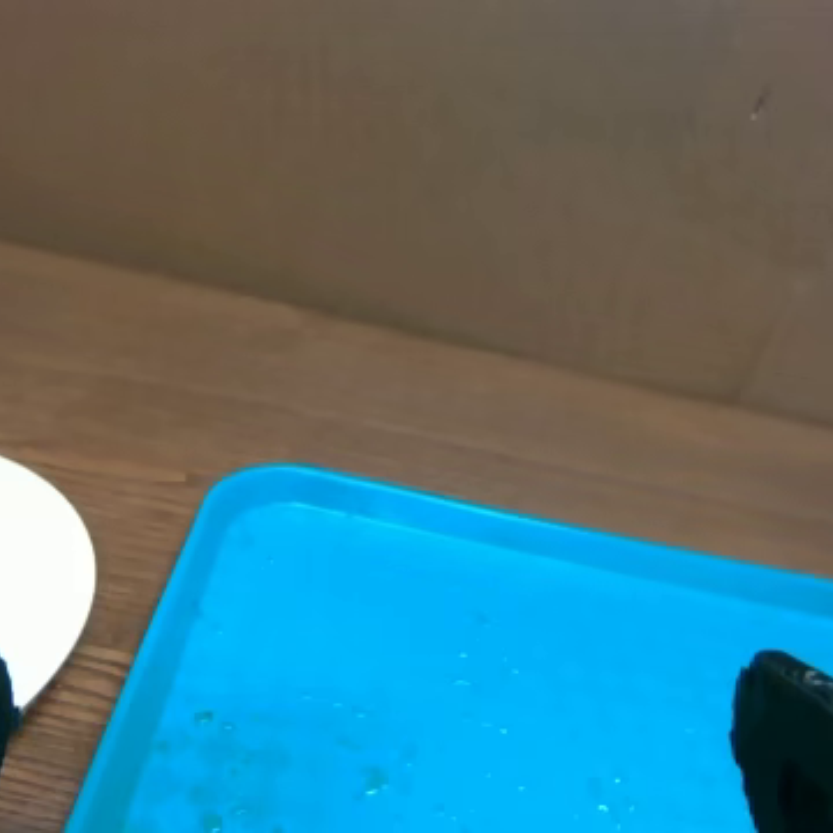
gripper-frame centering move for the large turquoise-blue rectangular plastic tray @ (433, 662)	0.026 m right, 0.161 m down.
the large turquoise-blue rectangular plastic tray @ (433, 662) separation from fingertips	0.235 m.
